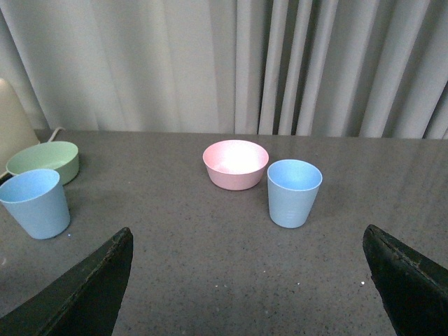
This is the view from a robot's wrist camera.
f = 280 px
the blue cup at (295,180) z distance from camera = 44 centimetres.
the blue cup at (295,180) left/right of gripper = Right.
